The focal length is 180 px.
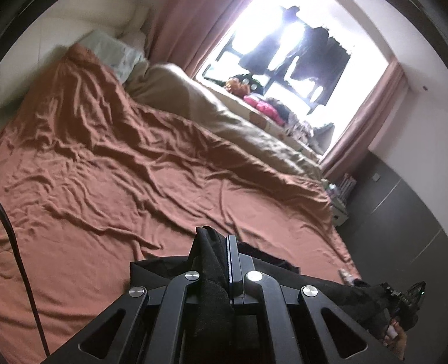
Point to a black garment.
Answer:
(278, 268)

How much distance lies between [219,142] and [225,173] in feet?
0.49

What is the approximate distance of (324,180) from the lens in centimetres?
122.5

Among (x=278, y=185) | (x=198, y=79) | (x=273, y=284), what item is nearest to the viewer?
(x=273, y=284)

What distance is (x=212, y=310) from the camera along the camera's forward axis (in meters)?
0.07

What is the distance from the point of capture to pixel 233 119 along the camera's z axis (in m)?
1.05

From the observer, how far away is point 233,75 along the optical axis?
180.9 centimetres

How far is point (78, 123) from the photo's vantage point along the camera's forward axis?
40.8cm

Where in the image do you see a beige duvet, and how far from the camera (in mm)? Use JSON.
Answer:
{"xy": [219, 107], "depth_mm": 1041}

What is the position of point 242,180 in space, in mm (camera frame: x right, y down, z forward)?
(78, -6, 754)

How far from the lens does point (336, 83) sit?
5.164 ft

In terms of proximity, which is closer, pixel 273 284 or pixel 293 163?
pixel 273 284

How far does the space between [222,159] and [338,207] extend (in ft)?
4.71

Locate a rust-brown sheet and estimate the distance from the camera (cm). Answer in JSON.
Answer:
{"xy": [102, 171], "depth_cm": 40.7}

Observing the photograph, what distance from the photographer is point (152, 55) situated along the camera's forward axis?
3.512 feet

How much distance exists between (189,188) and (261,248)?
0.29m

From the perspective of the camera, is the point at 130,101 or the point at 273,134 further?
the point at 273,134

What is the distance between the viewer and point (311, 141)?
1920 millimetres

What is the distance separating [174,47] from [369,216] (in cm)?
233.4

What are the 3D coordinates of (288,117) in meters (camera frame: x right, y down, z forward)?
(0.647, -0.656, 1.670)
